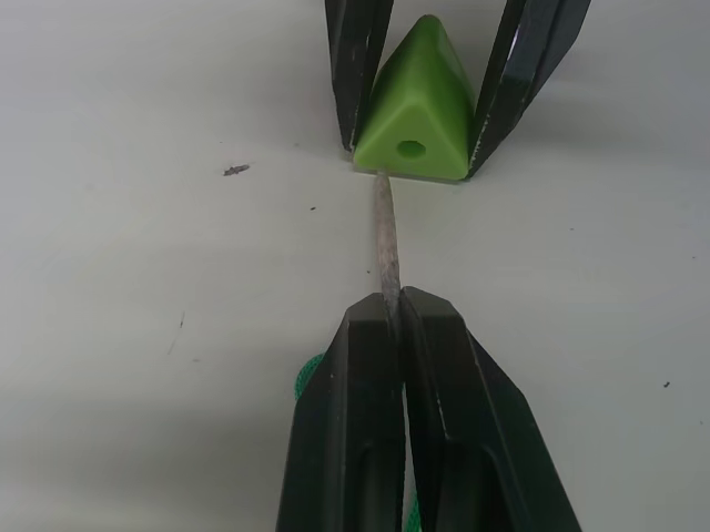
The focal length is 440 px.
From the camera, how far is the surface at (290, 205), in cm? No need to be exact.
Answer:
I'd estimate 11 cm.
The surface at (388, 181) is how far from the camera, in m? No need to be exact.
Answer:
Its depth is about 0.12 m.
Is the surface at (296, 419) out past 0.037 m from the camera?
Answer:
Yes.
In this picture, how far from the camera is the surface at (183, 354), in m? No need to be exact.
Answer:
Estimated at 0.10 m.
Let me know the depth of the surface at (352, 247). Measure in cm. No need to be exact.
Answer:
Estimated at 11 cm.
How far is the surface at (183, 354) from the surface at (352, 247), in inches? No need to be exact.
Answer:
The distance is about 2 in.
